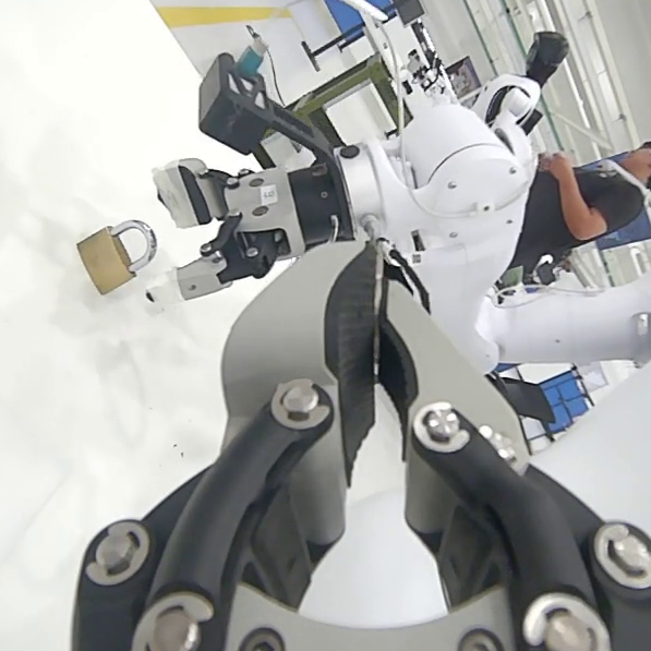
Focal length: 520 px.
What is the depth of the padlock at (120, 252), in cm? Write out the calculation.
Real size ≈ 4.1 cm
Endpoints: (107, 228), (133, 276)
Apparent size = √((133 − 107)² + (276 − 228)²) = 55 px
Depth = focal length × real size ÷ apparent size = 520 × 4.1 ÷ 55 = 38.8 cm
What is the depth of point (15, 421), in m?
0.30
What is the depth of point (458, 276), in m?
0.44
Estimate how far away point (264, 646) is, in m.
0.06
